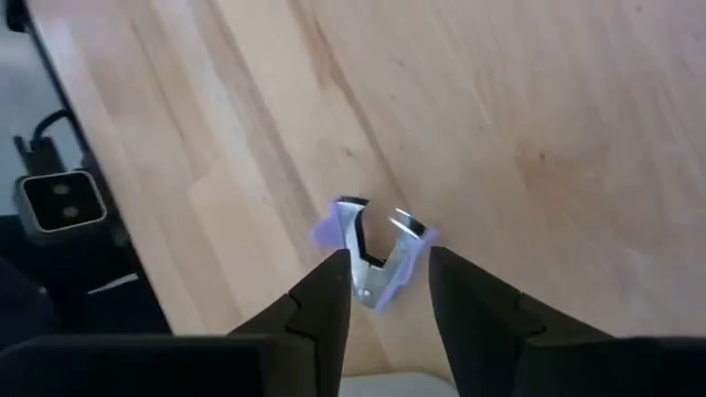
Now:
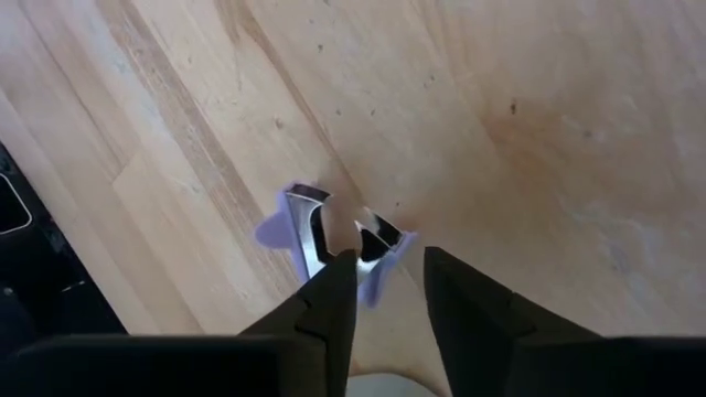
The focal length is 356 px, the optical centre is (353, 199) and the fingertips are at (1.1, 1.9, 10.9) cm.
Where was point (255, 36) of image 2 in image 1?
[339, 83]
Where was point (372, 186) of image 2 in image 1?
[419, 207]
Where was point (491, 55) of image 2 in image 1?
[528, 118]
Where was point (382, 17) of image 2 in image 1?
[446, 81]
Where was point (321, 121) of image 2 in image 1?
[385, 153]
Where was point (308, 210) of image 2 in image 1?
[353, 215]
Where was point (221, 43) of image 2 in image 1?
[309, 86]
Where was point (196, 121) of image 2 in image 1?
[277, 145]
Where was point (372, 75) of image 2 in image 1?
[433, 122]
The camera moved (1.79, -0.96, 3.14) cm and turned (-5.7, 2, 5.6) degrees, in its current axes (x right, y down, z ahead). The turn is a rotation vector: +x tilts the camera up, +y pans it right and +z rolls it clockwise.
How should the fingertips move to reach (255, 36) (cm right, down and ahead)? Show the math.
In image 1: (339, 83)
Lens distortion: small
Without the rotation = (339, 83) rotated by (5.7, -2, -5.6) degrees = (312, 45)
Shift in x = 312 − 255 = 57 px
Pixels from centre = 312 − 353 = -41 px
Depth = (focal length × move right − pixels from centre × move ahead) ÷ shift = (356 × 1.79 − (-41) × 3.14) ÷ 57 = (637.24 − (-128.74)) ÷ 57 = 765.98 ÷ 57 = 13.4 cm
Right of the camera = (x − centre x) × depth ÷ focal length = (255 − 353) × 13.4 ÷ 356 = -3.7 cm
Down from the camera = (y − centre y) × depth ÷ focal length = (36 − 199) × 13.4 ÷ 356 = -6.1 cm
Offset = (right, down, depth) − fingertips = (-3.7, -6.1, 13.4) − (1.1, 1.9, 10.9) = (-4.8, -8.0, 2.5) cm
Would the fingertips close on that exact spot? no
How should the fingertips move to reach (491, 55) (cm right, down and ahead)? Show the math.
In image 1: (528, 118)
Lens distortion: small, but the shift is too small to rely on once the turn is undone
Estimated depth ≈ 9.7 cm
Right of the camera = (x − centre x) × depth ÷ focal length = (491 − 353) × 9.7 ÷ 356 = 3.8 cm
Down from the camera = (y − centre y) × depth ÷ focal length = (55 − 199) × 9.7 ÷ 356 = -3.9 cm
Offset = (right, down, depth) − fingertips = (3.8, -3.9, 9.7) − (1.1, 1.9, 10.9) = (2.7, -5.8, -1.2) cm
Would the fingertips close on that exact spot? no
